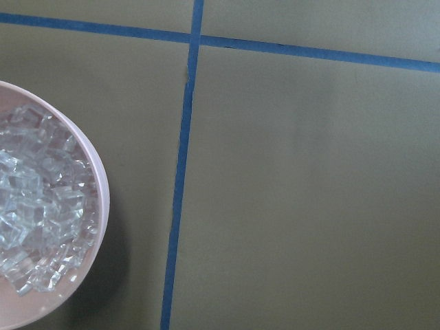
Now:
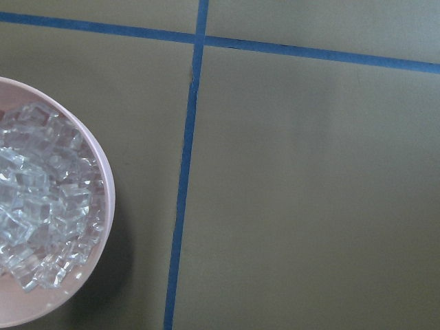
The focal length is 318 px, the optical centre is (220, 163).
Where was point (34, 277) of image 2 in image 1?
[28, 280]
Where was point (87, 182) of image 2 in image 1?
[81, 184]
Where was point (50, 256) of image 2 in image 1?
[44, 259]
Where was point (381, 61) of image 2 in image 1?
[379, 60]
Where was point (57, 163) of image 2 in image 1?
[50, 165]
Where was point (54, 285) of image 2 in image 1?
[49, 289]
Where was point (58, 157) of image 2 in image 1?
[51, 159]
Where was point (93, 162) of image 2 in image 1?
[87, 164]
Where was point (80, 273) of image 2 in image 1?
[75, 276]
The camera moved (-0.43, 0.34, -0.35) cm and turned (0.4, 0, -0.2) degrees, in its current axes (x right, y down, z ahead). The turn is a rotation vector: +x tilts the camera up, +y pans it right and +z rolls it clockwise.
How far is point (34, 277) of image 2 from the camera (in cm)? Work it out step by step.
Same point in image 1: (28, 280)
Lens distortion: small
Corrected for the turn = (28, 280) rotated by (-0.4, 0, 0.2) degrees = (27, 282)
Disparity in x = 27 - 34 = -7 px, too small to triangulate
Depth: about 29.4 cm
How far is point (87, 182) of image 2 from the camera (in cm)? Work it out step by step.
Same point in image 1: (81, 184)
Lens distortion: small
Corrected for the turn = (81, 184) rotated by (-0.4, 0, 0.2) degrees = (81, 186)
Disparity in x = 81 - 87 = -6 px, too small to triangulate
Depth: about 28.6 cm
